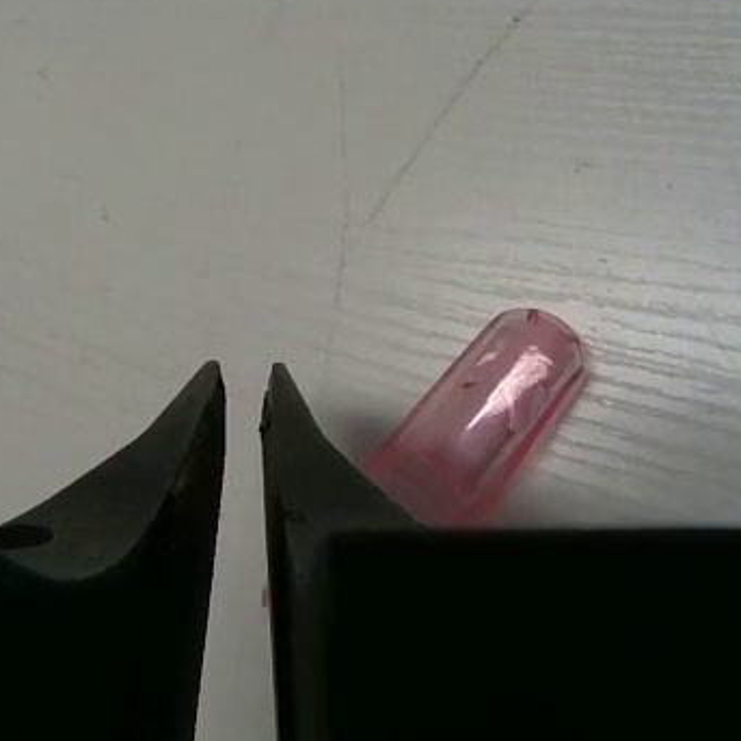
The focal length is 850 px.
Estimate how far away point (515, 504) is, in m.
0.168
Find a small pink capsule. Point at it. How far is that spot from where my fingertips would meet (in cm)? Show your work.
Where the fingertips would meet: at (243, 385), depth: about 14.9 cm
Small pink capsule: at (448, 461), depth: about 16.8 cm
Forward = object depth - fingertip depth = 16.8 - 14.9 = 1.9 cm
Right of the fingertips: about 4.0 cm
Down from the fingertips: about 1.7 cm
Straight-line distance = sqrt(forward^2 + right^2 + down^2) = sqrt(1.9^2 + 4.0^2 + 1.7^2) = 4.7 cm
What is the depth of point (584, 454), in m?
0.164
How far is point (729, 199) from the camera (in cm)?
16.0
